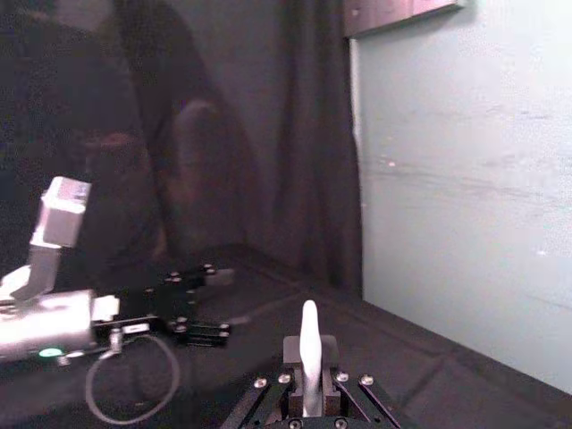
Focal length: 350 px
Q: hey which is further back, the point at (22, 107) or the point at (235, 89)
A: The point at (235, 89)
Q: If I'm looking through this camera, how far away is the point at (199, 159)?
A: ~32.5 inches
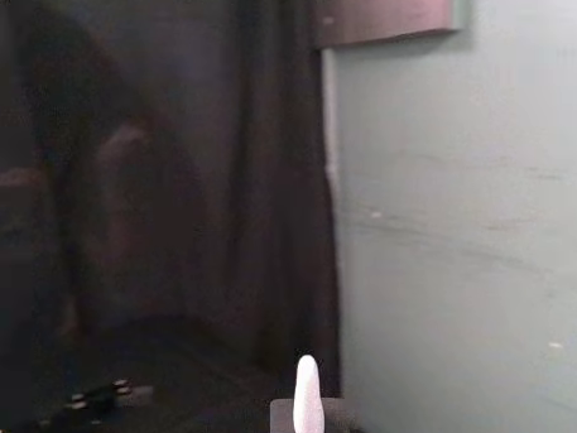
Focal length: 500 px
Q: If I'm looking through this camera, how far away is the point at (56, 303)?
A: ~33.5 inches
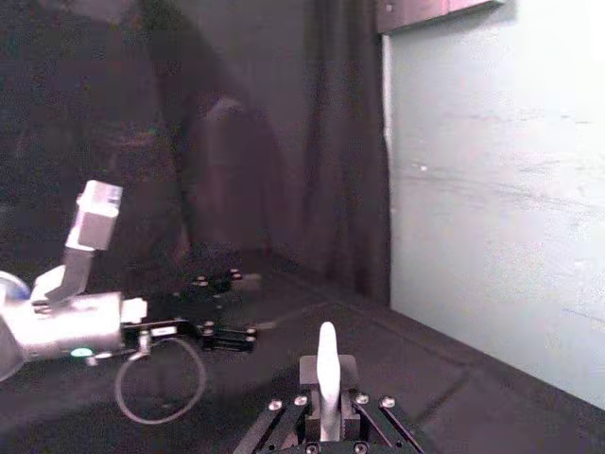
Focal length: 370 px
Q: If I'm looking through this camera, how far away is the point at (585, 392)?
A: ~26.7 inches
